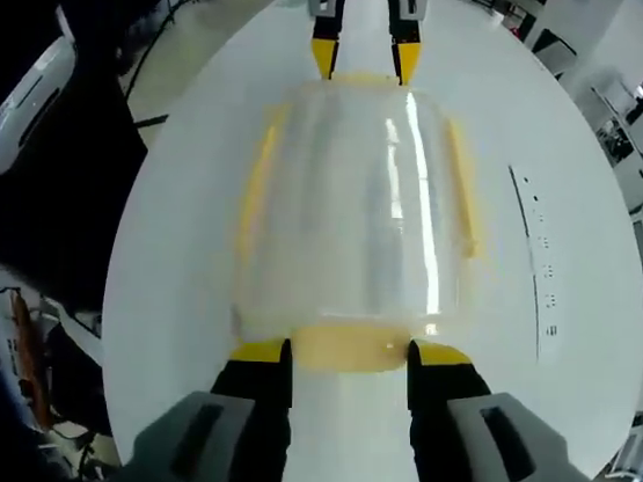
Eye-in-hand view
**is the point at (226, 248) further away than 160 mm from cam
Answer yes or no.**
yes

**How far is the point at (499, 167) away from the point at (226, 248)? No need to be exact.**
389 mm

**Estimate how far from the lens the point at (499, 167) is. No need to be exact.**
285 mm

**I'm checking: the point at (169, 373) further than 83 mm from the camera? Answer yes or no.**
yes

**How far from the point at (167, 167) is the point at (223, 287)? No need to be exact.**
199 mm

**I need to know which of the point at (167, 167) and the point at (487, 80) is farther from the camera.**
the point at (487, 80)

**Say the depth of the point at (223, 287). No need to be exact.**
233 mm

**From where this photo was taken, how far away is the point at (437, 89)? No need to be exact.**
344 mm

